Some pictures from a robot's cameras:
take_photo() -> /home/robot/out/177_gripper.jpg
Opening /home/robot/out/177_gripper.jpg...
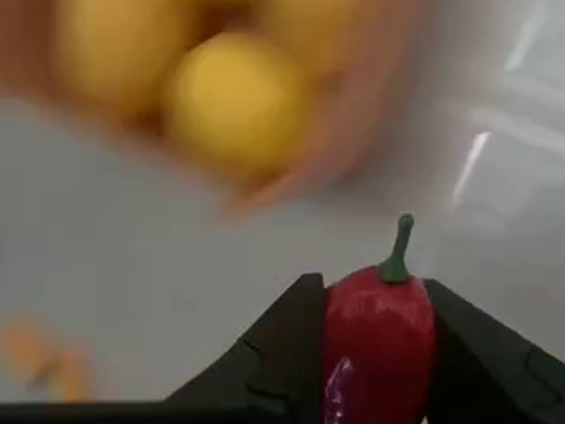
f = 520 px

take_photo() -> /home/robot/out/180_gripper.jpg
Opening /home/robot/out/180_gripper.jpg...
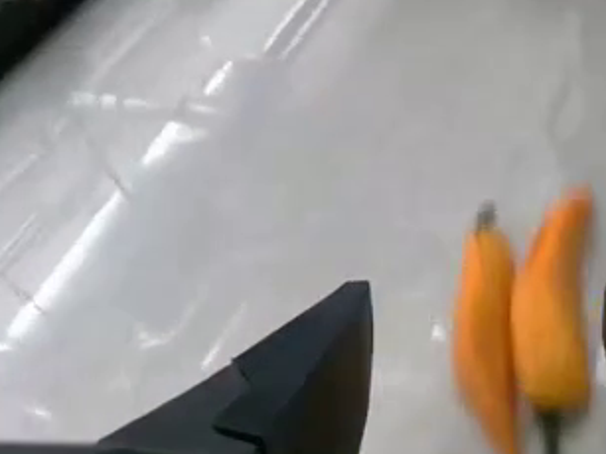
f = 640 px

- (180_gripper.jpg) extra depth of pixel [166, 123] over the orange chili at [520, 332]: 109 millimetres
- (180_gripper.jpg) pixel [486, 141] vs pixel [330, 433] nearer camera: Pixel [330, 433]
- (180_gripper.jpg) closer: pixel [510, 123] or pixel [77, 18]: Pixel [510, 123]
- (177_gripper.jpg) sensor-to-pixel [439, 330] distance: 84 millimetres
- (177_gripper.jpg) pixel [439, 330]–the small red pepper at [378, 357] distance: 11 millimetres
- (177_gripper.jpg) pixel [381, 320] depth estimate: 82 millimetres
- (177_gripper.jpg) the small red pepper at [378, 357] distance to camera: 82 millimetres
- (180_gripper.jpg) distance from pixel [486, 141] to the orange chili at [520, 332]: 66 millimetres
